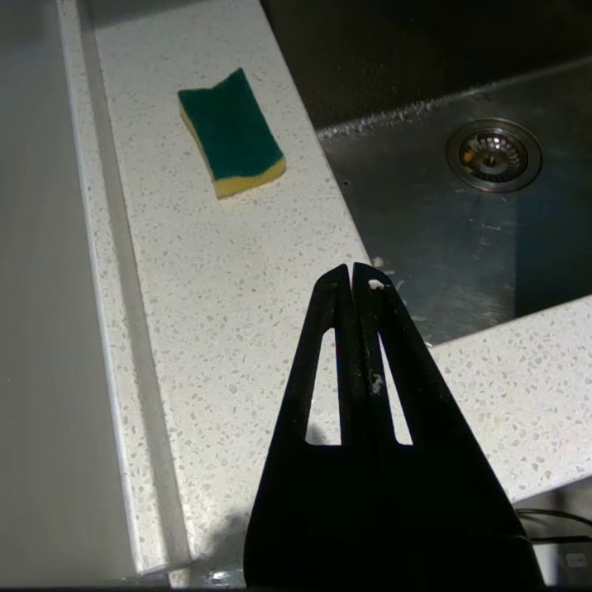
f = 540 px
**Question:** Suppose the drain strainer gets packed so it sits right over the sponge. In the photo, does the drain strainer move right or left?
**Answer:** left

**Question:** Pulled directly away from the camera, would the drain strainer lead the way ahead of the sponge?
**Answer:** yes

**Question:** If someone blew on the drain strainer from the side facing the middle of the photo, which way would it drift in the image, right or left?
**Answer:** right

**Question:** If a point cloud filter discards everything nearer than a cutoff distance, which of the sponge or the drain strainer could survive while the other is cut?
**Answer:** the drain strainer

